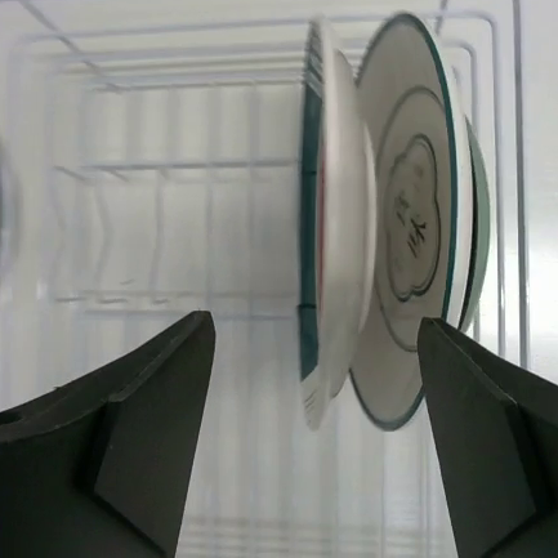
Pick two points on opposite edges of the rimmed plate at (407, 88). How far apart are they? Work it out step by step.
True size ≈ 16.2 cm
Edges: (408, 420), (419, 19)
Apparent size = sqrt((419 - 408)^2 + (420 - 19)^2) = 401 px
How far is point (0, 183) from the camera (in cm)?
39.8
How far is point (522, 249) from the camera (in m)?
0.36
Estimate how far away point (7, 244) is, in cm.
39.6
